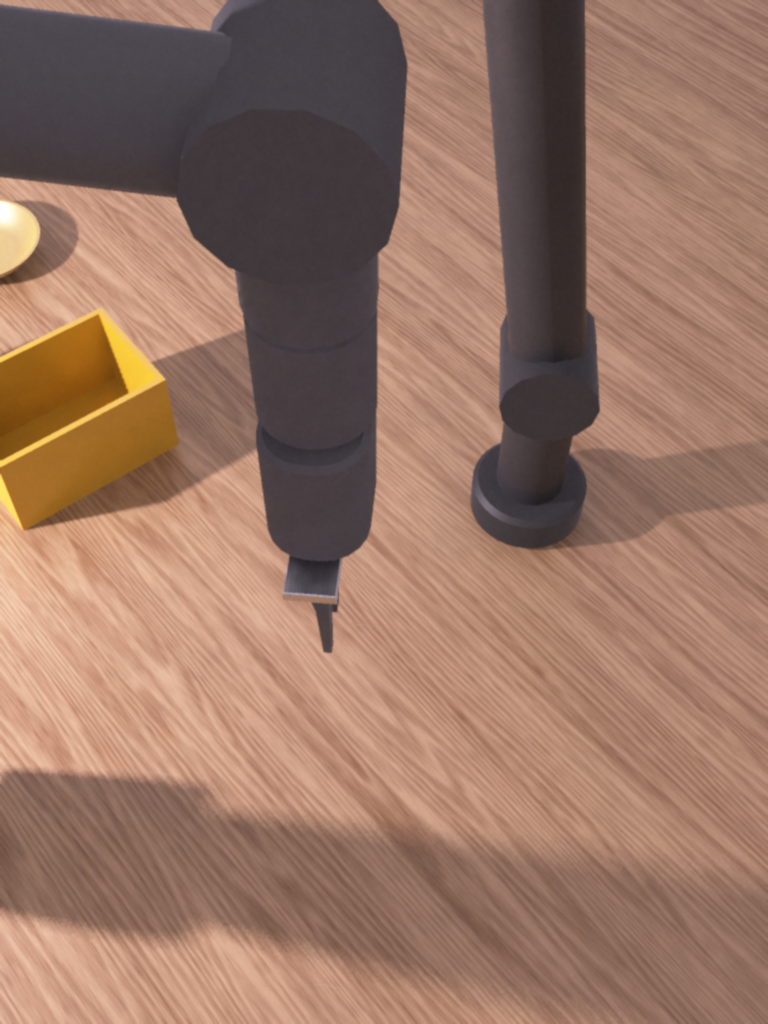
Nearer to camera: point 274,163, or point 732,330?
=> Point 274,163.
Point 534,122 and point 351,955: how much farther off is the second one? (in inches)
=> 4.4 inches.
Does point 513,264 fall at a range of less than 20 inches from the camera?
=> No.
I want to know how far point 198,841 is from the camera. (in inches)
=> 31.6 inches.
how far apart point 274,163 and point 732,330
(in inches)
=> 32.8 inches.
What's the camera's distance to point 182,812? (in inches)
=> 32.1 inches.
Estimate the distance that separates point 182,812 and point 513,264. (in inches)
=> 16.6 inches.
